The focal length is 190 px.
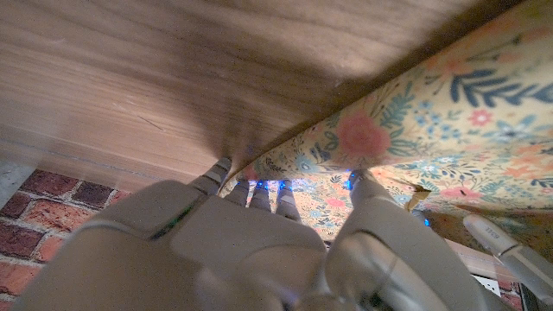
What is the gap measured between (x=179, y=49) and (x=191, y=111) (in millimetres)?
48

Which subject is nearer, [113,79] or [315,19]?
[315,19]

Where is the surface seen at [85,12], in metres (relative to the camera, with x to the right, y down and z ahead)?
(-0.087, -0.062, 0.086)

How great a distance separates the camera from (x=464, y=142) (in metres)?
0.068

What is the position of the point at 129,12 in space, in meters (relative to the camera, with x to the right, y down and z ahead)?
(-0.064, -0.059, 0.082)

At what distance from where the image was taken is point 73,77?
0.427ft

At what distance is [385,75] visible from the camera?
0.271 feet

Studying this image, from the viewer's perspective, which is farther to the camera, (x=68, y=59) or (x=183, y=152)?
(x=183, y=152)

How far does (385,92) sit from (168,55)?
0.345ft

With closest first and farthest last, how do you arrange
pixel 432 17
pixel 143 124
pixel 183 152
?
pixel 432 17
pixel 143 124
pixel 183 152

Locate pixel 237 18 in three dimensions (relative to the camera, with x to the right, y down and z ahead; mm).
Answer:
(-17, -52, 75)

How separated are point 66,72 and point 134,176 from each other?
27.9cm

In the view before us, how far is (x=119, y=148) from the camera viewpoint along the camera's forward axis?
0.779 ft

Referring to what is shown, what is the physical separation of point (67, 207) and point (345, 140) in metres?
0.746

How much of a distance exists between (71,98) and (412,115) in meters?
0.237

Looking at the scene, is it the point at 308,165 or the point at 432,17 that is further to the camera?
the point at 308,165

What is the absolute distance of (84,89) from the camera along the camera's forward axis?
0.458 feet

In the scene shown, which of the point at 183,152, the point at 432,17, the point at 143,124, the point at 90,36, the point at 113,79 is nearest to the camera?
the point at 432,17

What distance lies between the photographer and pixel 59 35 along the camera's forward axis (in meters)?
0.101

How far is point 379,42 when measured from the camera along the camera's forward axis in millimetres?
72

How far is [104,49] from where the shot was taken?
0.103 meters

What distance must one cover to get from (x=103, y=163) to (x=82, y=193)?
1.119 feet

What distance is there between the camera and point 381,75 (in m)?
0.083
